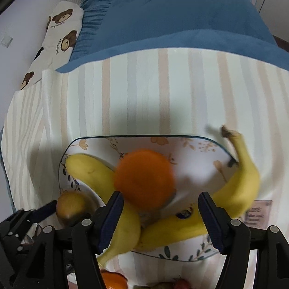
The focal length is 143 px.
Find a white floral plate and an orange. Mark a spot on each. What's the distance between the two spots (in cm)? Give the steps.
White floral plate: pixel (194, 145), depth ≈ 13.9 cm
Orange: pixel (145, 183), depth ≈ 12.5 cm
Difference in the image plane ≈ 5.8 cm
Depth difference = 13.9 - 12.5 = 1.4 cm
Total distance = sqrt(difference in the image plane^2 + depth difference^2) = sqrt(5.8^2 + 1.4^2) = 6.0 cm
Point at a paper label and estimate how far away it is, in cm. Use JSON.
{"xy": [257, 213], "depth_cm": 12.5}
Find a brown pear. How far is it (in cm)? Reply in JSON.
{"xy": [71, 205], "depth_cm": 14.8}
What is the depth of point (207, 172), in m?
0.146
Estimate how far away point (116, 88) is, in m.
0.165
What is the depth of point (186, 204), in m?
0.157
